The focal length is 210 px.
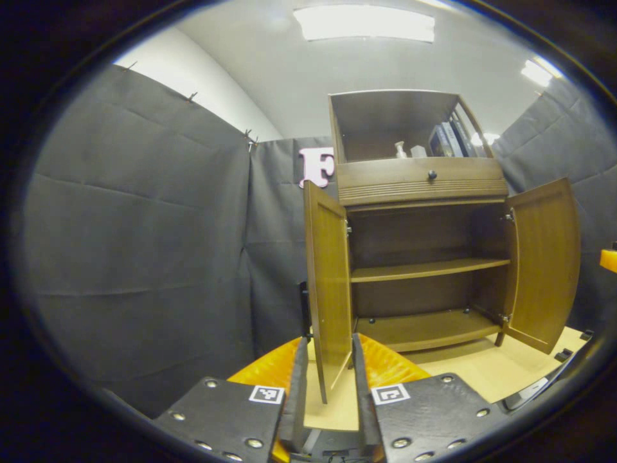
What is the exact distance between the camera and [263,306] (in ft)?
3.628

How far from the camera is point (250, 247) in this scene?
119.4 centimetres

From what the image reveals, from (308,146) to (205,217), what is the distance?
3.007 ft

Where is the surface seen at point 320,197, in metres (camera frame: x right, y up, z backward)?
(0.023, 0.078, -0.406)

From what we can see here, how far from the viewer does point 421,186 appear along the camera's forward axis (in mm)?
538

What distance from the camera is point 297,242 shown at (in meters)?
1.202

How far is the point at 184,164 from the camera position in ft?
2.829

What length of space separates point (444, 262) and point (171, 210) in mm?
1172

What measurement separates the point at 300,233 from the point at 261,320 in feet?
2.094

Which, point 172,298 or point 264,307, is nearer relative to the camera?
point 172,298

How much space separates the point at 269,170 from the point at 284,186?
0.190 meters

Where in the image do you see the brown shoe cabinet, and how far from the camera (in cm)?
(424, 187), 53.4 cm

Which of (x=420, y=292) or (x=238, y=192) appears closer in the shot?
(x=420, y=292)

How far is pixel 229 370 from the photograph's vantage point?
0.746m

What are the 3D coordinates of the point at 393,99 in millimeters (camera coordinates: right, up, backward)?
(380, 713, -717)

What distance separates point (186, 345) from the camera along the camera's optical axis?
25.16 inches

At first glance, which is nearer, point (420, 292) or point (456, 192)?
point (456, 192)

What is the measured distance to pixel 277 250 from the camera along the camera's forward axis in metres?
1.190
